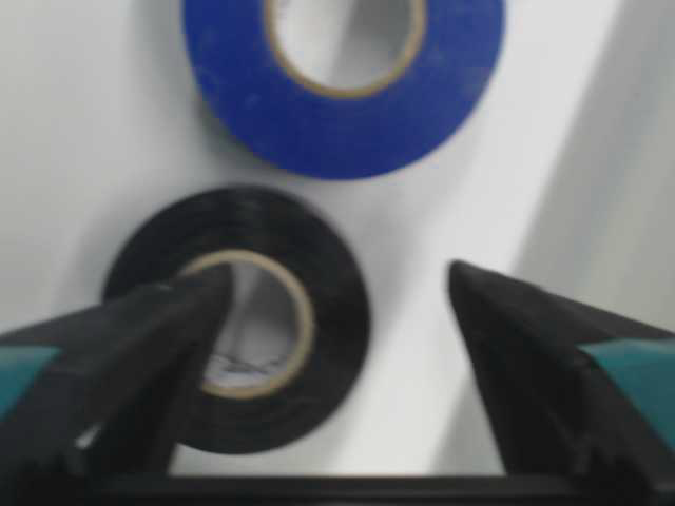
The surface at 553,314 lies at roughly 117 mm from the camera.
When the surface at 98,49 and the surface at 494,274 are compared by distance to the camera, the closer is the surface at 494,274.
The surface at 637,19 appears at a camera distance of 179 mm.
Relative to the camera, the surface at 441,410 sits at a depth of 190 mm.
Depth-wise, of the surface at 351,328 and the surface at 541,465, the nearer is the surface at 541,465.
